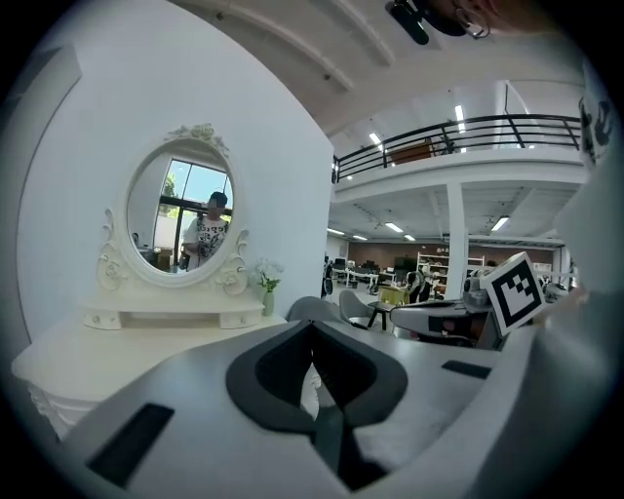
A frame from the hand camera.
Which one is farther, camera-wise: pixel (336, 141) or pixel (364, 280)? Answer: Pixel (364, 280)
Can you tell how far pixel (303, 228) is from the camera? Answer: 0.945 metres
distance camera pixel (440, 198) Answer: 2.394 metres
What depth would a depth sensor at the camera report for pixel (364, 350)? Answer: 0.065 metres
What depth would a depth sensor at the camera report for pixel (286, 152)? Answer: 0.805 metres
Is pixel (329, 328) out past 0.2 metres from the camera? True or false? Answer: False
